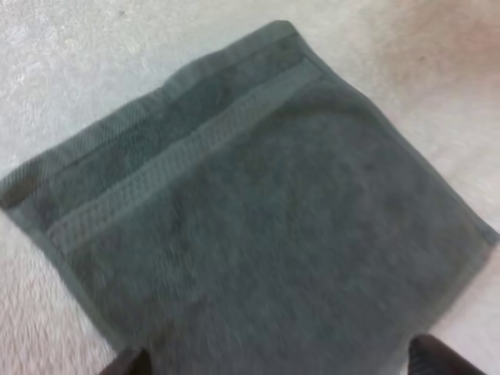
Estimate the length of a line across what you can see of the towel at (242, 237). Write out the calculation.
Physical span: about 27.1 cm
Opposite edges: (109, 342), (390, 123)
Apparent span = sqrt((390 - 109)^2 + (342 - 123)^2) = 356 px
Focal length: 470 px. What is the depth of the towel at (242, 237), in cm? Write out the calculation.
Distance = focal length * physical span / apparent span = 470 * 27.1 / 356 = 35.8 cm
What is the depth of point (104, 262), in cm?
30.7
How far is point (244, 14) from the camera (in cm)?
38.4
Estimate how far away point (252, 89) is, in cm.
37.1
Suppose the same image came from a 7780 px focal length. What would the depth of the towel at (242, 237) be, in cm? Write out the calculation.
Distance = focal length * physical span / apparent span = 7780 * 27.1 / 356 = 592.2 cm
